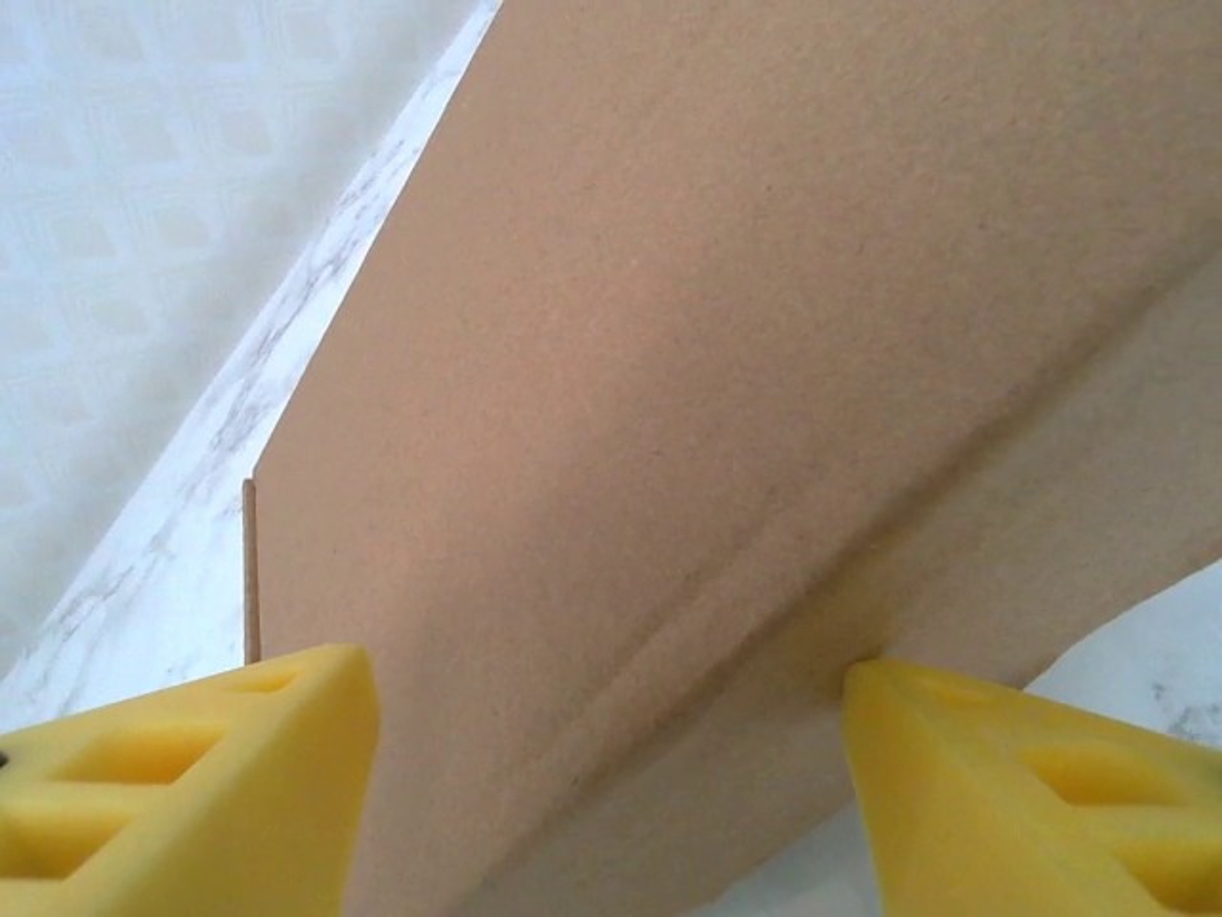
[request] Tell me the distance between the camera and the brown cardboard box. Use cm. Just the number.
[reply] 9.4
